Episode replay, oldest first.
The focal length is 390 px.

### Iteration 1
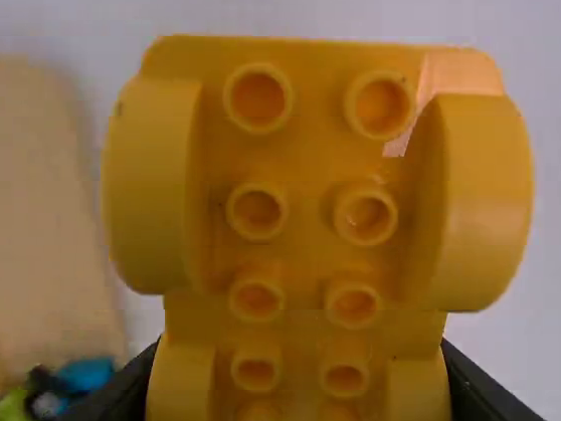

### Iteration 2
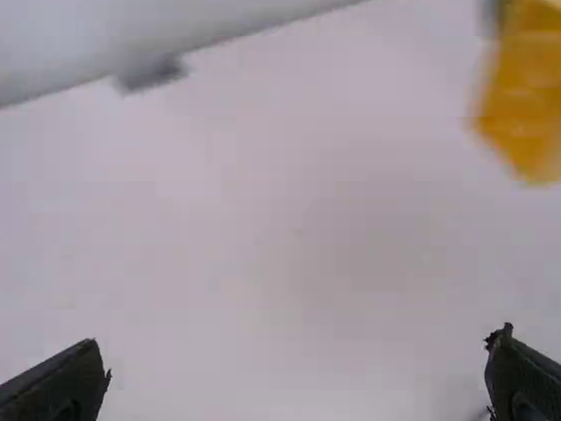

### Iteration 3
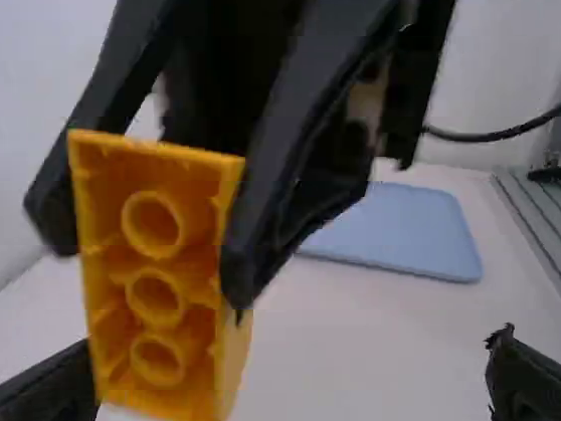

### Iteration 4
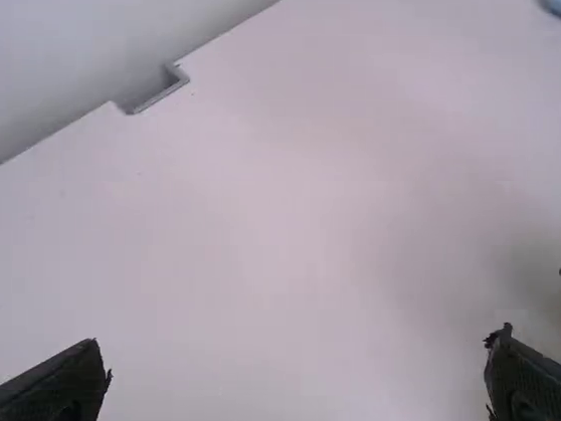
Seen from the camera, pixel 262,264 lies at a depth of 27 cm.
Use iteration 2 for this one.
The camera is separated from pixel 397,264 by 29 cm.
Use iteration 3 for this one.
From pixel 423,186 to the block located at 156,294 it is 76 cm.
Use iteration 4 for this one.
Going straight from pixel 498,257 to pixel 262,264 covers 16 cm.
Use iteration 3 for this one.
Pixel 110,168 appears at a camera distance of 8 cm.
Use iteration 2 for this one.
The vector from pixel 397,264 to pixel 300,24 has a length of 31 cm.
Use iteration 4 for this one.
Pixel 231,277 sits 27 cm from the camera.
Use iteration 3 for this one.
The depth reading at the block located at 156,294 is 9 cm.
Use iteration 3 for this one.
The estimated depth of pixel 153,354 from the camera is 9 cm.
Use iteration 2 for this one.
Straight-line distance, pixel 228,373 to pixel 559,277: 27 cm.
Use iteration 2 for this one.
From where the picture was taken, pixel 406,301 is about 27 cm away.
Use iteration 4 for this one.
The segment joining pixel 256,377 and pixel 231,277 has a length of 7 cm.
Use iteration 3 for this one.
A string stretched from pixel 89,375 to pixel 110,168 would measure 5 cm.
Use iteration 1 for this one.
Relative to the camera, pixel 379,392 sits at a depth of 8 cm.
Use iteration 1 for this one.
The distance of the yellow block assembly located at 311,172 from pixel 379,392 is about 5 cm.
